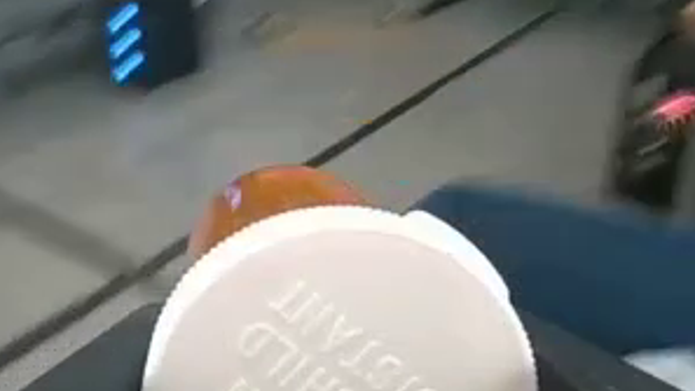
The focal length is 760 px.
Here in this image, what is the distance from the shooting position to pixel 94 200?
266.9 centimetres

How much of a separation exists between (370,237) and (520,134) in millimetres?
3072

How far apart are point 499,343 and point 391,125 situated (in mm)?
3101

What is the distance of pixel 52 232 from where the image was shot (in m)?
2.48

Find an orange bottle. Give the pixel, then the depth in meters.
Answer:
(335, 389), 0.089 meters

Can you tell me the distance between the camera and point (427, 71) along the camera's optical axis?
3736 millimetres

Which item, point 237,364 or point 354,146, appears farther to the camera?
point 354,146

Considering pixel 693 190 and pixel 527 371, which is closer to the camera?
pixel 527 371

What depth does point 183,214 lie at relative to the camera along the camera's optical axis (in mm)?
2594

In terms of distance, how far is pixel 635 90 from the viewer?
2470mm

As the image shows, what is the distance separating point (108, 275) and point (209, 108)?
128.7 cm

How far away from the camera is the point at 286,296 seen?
0.284ft

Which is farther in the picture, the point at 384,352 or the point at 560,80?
the point at 560,80

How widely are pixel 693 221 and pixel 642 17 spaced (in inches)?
95.25

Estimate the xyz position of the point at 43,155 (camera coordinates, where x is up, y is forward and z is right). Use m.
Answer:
(0.163, 2.984, -1.247)

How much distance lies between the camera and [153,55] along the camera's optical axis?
3.50 meters

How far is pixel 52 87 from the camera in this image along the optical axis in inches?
142.59

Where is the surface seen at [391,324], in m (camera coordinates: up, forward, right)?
(-0.015, 0.089, 0.005)
